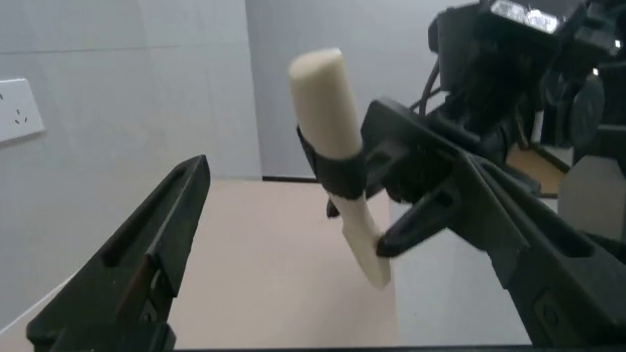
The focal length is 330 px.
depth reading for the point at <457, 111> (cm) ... 23
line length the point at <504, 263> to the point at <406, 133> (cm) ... 14
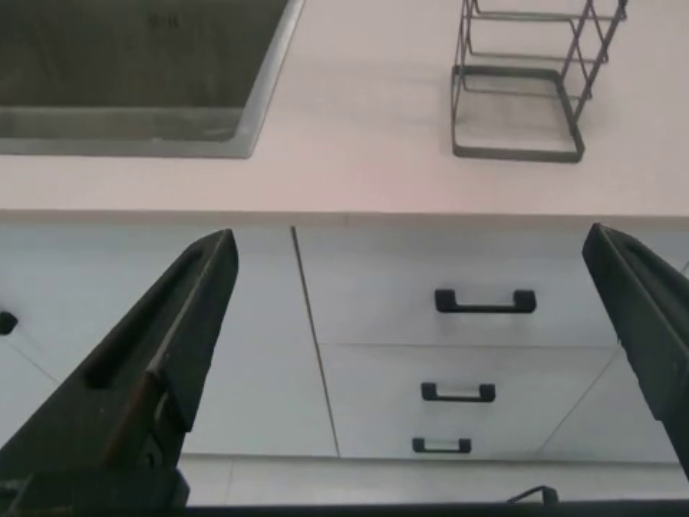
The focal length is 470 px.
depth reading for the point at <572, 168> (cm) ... 41
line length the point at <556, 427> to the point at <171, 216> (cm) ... 68
